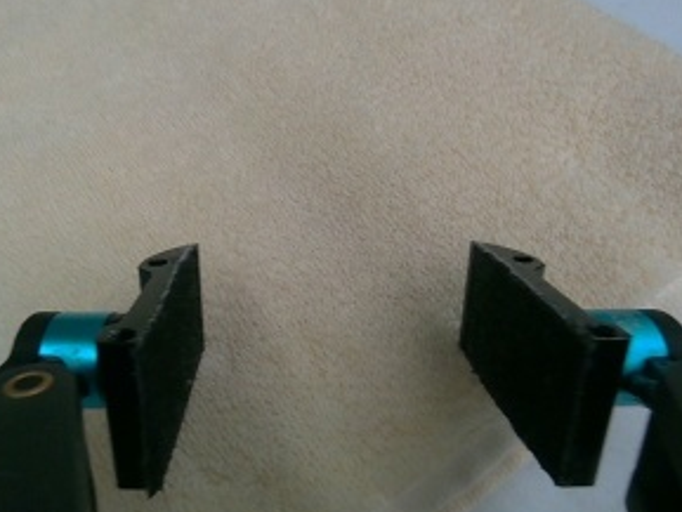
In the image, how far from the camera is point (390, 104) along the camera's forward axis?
0.494 feet

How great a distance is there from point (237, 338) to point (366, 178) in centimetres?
5.5

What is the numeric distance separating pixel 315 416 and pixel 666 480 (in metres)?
0.054

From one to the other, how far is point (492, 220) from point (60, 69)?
5.61 inches

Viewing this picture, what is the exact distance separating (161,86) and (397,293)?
10.2 centimetres

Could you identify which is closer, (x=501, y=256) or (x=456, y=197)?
(x=501, y=256)

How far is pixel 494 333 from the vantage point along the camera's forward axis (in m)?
0.090

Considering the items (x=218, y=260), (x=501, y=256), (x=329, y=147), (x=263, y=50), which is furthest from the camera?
(x=263, y=50)

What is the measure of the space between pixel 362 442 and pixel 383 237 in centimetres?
4.7

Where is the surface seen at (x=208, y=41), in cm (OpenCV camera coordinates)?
(-4.4, -7.1, 16.6)

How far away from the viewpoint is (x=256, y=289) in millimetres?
112

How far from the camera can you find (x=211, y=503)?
0.089 m

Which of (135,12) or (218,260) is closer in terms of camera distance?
(218,260)

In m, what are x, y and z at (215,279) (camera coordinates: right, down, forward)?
(-0.028, 0.005, 0.114)

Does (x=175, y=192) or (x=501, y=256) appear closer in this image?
(x=501, y=256)

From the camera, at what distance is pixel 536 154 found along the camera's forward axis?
5.38 inches

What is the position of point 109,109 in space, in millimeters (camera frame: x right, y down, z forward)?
(-71, -45, 151)

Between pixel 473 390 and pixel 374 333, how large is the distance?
0.85 inches

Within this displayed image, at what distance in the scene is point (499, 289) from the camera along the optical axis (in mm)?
88

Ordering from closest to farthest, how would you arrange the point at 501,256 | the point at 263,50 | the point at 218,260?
the point at 501,256
the point at 218,260
the point at 263,50

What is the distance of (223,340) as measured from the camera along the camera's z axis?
0.104m

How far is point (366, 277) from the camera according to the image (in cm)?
11.5

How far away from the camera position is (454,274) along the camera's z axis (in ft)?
0.378
